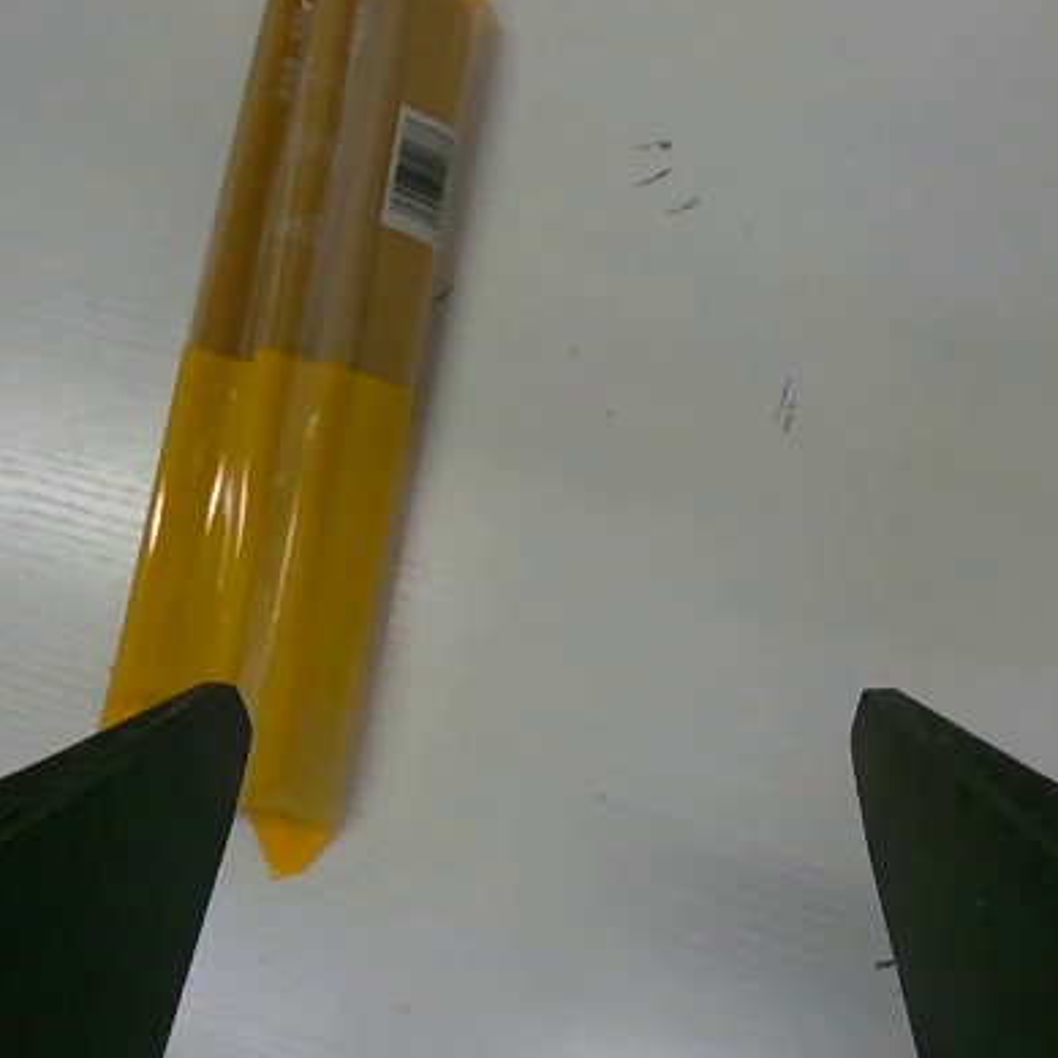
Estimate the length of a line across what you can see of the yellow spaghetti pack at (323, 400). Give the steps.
Real span ≈ 6.8 cm
Edge pixels: (181, 375), (409, 416)
Apparent span = √((409 − 181)² + (416 − 375)²) = 232 px
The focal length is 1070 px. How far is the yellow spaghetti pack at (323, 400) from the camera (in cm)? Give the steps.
Distance = focal length × real span ÷ apparent span = 1070 × 6.8 ÷ 232 = 31.4 cm
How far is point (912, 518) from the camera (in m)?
0.34
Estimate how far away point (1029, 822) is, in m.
0.09
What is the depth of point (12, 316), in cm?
34.6
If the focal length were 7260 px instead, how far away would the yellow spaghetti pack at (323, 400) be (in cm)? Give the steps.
Distance = focal length × real span ÷ apparent span = 7260 × 6.8 ÷ 232 = 212.8 cm
